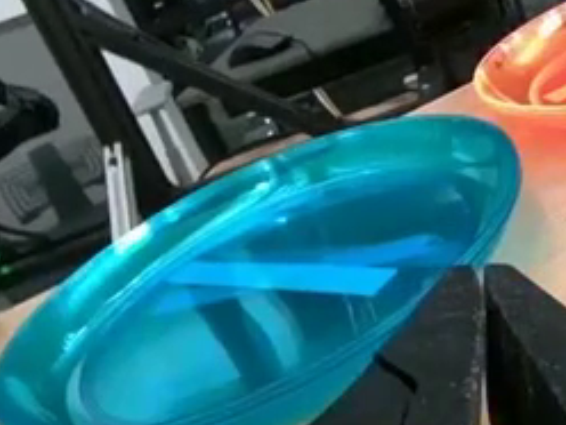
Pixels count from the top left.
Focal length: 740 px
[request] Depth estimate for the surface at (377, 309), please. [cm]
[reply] Roughly 19.6 centimetres.
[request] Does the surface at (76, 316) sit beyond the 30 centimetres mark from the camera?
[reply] no
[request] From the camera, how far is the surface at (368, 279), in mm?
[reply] 217 millimetres from the camera.
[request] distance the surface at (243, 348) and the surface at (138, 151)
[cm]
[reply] About 62.2 centimetres, straight-line.
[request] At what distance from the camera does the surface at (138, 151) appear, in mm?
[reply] Roughly 812 millimetres from the viewpoint.
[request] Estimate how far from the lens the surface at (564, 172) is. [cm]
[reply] 21.2 centimetres, roughly.
